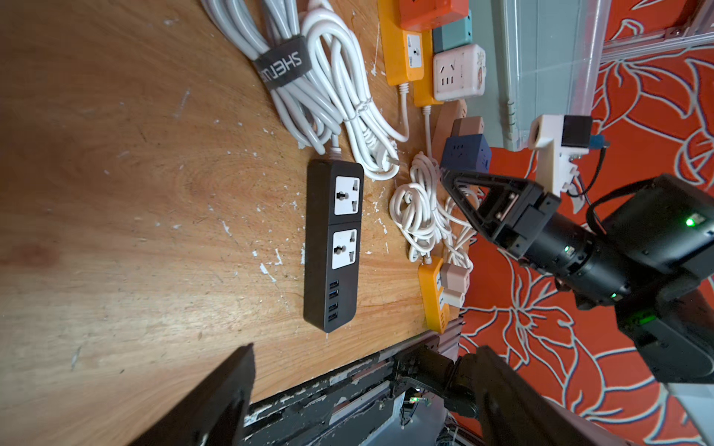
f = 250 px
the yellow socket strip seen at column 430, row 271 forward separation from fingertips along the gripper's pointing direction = 288 millimeters
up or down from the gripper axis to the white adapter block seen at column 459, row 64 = Up
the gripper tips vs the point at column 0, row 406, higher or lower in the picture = Higher
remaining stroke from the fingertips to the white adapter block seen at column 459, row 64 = 306 millimeters
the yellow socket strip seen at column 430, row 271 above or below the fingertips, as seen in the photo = Above
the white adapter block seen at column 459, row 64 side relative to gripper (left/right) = Right
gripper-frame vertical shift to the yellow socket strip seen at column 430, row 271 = Down: 192 millimeters
